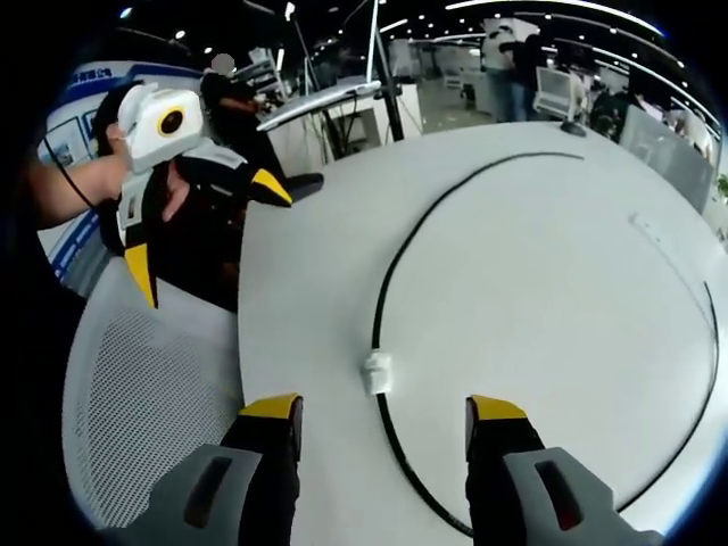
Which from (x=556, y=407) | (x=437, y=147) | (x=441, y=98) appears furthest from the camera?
(x=441, y=98)

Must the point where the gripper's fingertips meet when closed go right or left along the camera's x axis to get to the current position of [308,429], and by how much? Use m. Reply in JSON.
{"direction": "left", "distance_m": 0.056}

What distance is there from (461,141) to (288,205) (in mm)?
416

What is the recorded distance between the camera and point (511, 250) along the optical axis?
227mm

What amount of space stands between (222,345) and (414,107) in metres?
2.00

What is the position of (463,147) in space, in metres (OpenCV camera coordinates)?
(0.180, -0.275, 0.411)

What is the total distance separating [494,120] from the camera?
8.442 feet

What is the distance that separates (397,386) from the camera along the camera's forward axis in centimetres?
16.9

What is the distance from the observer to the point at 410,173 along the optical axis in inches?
14.40

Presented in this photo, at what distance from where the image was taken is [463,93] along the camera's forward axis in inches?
115.44

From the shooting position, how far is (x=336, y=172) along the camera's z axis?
1.398 feet

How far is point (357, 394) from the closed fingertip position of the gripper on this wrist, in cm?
5.4

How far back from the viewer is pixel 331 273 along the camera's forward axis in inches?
10.08

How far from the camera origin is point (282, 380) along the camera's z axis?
0.618 feet

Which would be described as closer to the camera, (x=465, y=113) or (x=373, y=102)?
(x=373, y=102)

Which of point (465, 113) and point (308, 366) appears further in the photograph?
point (465, 113)

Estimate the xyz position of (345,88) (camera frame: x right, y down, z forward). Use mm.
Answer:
(-61, -400, 374)

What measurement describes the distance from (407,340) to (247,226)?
339 mm

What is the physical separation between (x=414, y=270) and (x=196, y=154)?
250 mm

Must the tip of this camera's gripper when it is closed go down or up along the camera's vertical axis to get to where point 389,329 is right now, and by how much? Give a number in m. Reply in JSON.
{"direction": "up", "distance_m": 0.022}

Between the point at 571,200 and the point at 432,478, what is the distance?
1.283ft

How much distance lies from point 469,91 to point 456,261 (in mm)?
4280

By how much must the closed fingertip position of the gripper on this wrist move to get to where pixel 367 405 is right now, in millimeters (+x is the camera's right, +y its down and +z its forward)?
(-9, 30, 39)

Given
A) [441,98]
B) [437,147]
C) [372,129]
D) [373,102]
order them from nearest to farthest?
1. [437,147]
2. [373,102]
3. [372,129]
4. [441,98]

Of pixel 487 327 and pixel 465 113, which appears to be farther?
pixel 465 113

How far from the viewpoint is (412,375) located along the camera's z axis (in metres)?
0.17

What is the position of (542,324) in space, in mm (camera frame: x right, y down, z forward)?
(144, 36, 170)
